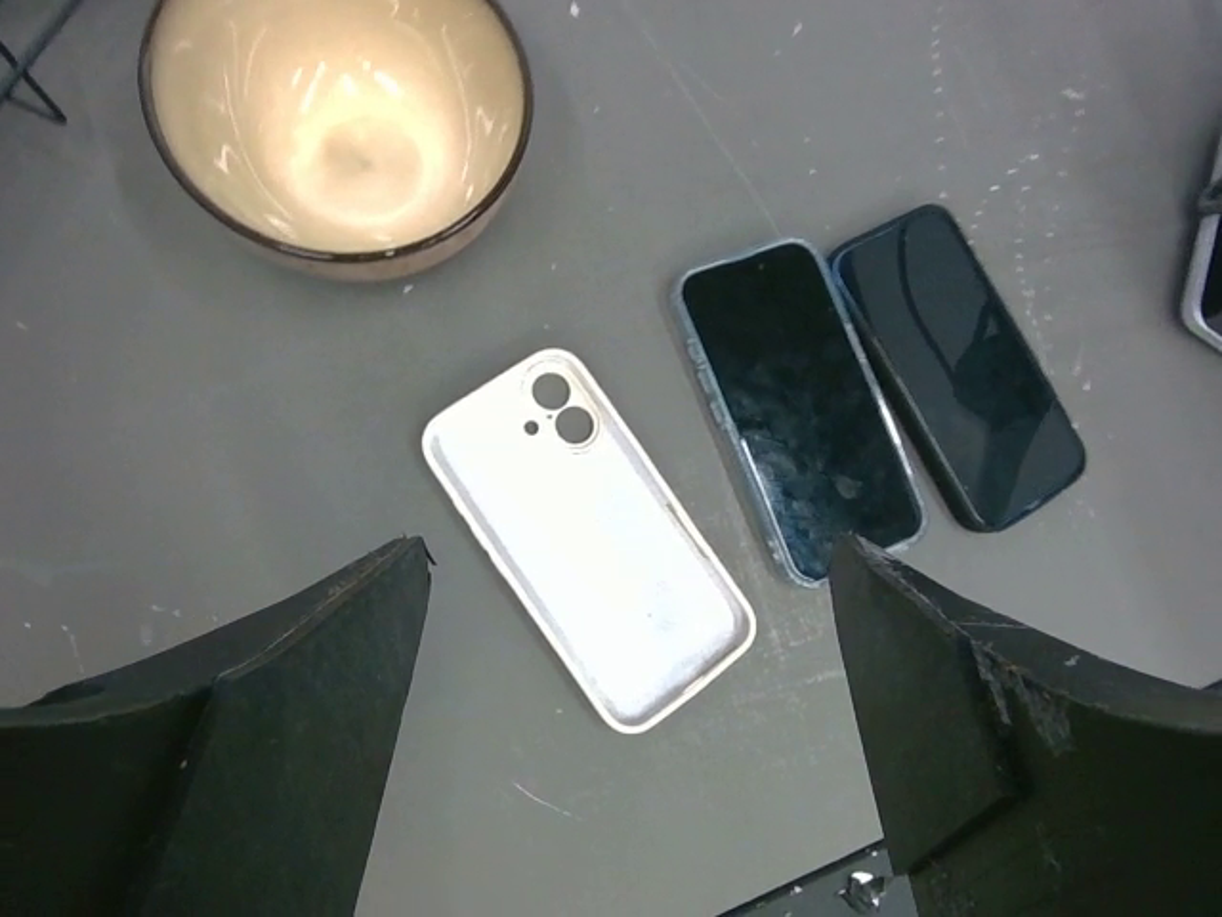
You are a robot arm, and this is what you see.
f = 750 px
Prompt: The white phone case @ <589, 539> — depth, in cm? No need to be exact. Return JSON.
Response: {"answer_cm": 31}

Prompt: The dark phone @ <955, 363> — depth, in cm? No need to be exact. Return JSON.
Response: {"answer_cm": 35}

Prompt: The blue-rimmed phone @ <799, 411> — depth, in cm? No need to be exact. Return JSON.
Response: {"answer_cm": 33}

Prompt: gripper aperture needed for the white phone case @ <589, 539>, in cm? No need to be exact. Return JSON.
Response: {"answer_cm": 8}

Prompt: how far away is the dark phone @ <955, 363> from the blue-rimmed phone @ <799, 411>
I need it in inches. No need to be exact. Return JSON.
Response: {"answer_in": 3}

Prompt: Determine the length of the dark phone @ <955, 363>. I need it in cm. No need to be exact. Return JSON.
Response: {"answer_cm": 15}

